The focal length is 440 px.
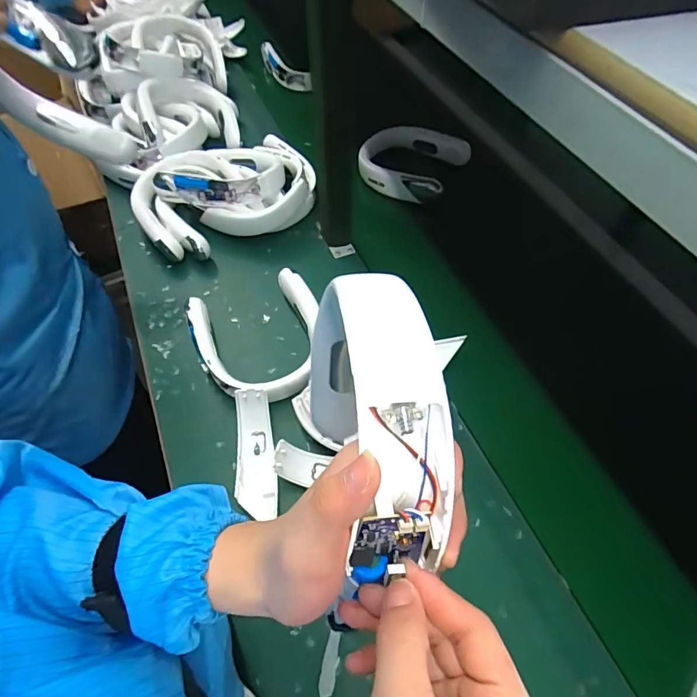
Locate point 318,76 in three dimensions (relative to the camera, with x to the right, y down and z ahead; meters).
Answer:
(-0.051, -0.462, 0.751)

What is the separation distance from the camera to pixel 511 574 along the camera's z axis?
0.517 metres

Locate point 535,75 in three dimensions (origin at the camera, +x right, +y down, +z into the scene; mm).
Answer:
(128, -187, 303)

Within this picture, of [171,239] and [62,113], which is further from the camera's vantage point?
[171,239]

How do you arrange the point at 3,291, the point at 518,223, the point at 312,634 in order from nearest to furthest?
the point at 312,634
the point at 3,291
the point at 518,223

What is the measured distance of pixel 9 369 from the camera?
1.944ft

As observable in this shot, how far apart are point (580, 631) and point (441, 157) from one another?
869 mm

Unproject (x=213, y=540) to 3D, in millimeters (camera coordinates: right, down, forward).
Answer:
(-68, 97, 223)

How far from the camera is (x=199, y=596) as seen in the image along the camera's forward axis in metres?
0.208

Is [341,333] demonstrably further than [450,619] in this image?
Yes

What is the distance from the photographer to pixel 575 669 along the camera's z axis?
0.470 meters

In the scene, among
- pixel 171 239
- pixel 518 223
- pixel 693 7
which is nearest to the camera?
pixel 693 7

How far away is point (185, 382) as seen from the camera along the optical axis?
65.1 centimetres

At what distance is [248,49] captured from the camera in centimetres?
121.9

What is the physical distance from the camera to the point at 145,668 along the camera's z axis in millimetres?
232

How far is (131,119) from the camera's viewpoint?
938 millimetres

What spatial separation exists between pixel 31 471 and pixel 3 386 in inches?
15.36

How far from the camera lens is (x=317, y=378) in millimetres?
352

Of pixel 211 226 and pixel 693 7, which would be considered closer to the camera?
pixel 693 7

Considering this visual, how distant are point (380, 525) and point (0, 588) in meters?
0.200

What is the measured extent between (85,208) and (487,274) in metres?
0.879

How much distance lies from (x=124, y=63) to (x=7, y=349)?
68.1 cm

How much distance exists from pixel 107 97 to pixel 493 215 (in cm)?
88.3
